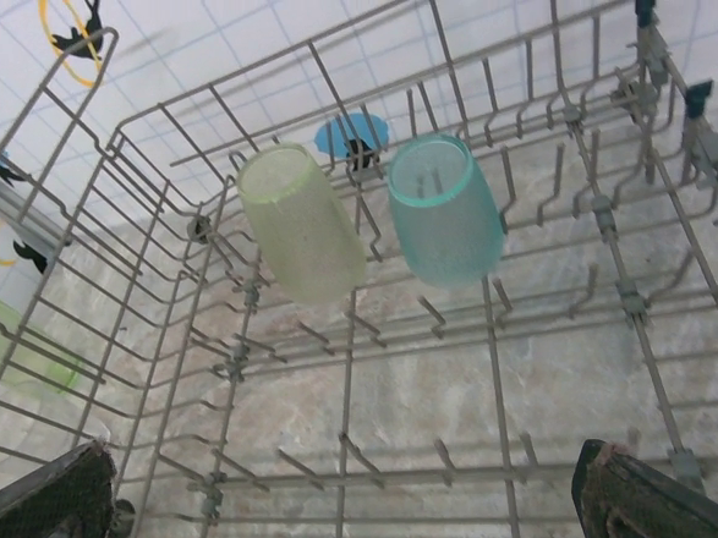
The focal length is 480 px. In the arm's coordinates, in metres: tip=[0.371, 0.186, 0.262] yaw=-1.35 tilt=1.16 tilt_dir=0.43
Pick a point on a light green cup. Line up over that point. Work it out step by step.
Light green cup: pixel (300, 220)
Spot straight below the gripper: below the picture
Error right in the picture ~ -0.080 m
Error up in the picture ~ 0.208 m
Picture right, in the arm's axes = (cos(yaw), sin(yaw)) = (cos(-1.35), sin(-1.35)) = (0.219, -0.976)
Picture up, in the arm's axes = (-sin(yaw), cos(yaw)) = (0.976, 0.219)
Move = error right * picture right + error up * picture up = -0.080 * (0.219, -0.976) + 0.208 * (0.976, 0.219) = (0.185, 0.124) m
New position = tip + move = (0.371, 0.186) + (0.185, 0.124) = (0.556, 0.310) m
Length of the move = sqrt(0.185**2 + 0.124**2) = 0.223 m
Already lined up (within 0.02 m)? 0.223 >= 0.02, so no
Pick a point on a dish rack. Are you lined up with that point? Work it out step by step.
Dish rack: pixel (346, 404)
Spot straight below the gripper: below the picture
Error right in the picture ~ -0.108 m
Error up in the picture ~ 0.136 m
Picture right, in the arm's axes = (cos(yaw), sin(yaw)) = (cos(-1.35), sin(-1.35)) = (0.219, -0.976)
Picture up, in the arm's axes = (-sin(yaw), cos(yaw)) = (0.976, 0.219)
Move = error right * picture right + error up * picture up = -0.108 * (0.219, -0.976) + 0.136 * (0.976, 0.219) = (0.109, 0.135) m
New position = tip + move = (0.371, 0.186) + (0.109, 0.135) = (0.480, 0.321) m
Length of the move = sqrt(0.109**2 + 0.135**2) = 0.174 m
Lined up (within 0.02 m)? 0.174 >= 0.02, so no
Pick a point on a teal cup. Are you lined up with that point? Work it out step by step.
Teal cup: pixel (445, 208)
Spot straight below the gripper: below the picture
Error right in the picture ~ 0.015 m
Error up in the picture ~ 0.188 m
Picture right, in the arm's axes = (cos(yaw), sin(yaw)) = (cos(-1.35), sin(-1.35)) = (0.219, -0.976)
Picture up, in the arm's axes = (-sin(yaw), cos(yaw)) = (0.976, 0.219)
Move = error right * picture right + error up * picture up = 0.015 * (0.219, -0.976) + 0.188 * (0.976, 0.219) = (0.187, 0.027) m
New position = tip + move = (0.371, 0.186) + (0.187, 0.027) = (0.558, 0.213) m
Length of the move = sqrt(0.187**2 + 0.027**2) = 0.189 m
Lined up (within 0.02 m)? 0.189 >= 0.02, so no
